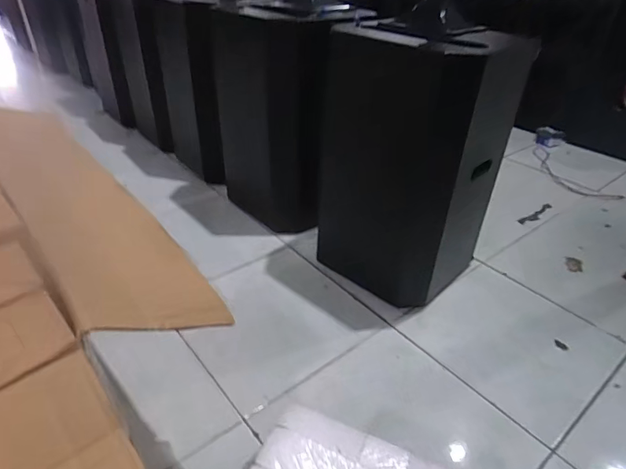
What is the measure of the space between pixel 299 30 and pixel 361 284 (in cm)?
62.6

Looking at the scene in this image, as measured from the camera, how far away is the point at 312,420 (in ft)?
1.495

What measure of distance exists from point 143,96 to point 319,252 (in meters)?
1.084

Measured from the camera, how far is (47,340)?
411 mm

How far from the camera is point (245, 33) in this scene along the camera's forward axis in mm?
1073

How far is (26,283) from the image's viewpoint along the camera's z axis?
1.508ft

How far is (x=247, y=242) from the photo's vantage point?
1.235m

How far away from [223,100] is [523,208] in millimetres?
1043

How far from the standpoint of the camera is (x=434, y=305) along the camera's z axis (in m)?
1.052

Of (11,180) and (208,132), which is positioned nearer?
(11,180)

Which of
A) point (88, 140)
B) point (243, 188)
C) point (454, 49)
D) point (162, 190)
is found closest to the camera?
point (454, 49)

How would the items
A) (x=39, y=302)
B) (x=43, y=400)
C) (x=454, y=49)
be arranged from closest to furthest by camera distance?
(x=43, y=400), (x=39, y=302), (x=454, y=49)

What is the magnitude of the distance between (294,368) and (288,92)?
25.98 inches

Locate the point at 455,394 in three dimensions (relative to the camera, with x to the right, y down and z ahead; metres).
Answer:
(0.280, 0.315, 0.845)

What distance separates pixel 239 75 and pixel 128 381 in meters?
0.779

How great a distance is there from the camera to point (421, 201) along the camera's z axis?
93.3 centimetres

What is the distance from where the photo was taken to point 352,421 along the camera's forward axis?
0.801m

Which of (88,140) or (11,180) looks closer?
(11,180)

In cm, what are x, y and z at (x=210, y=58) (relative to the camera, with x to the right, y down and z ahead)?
(-28.6, -49.1, 121.0)

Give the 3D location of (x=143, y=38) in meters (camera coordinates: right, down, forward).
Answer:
(-0.598, -0.692, 1.539)

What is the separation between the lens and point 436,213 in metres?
0.919

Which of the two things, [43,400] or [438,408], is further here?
[438,408]
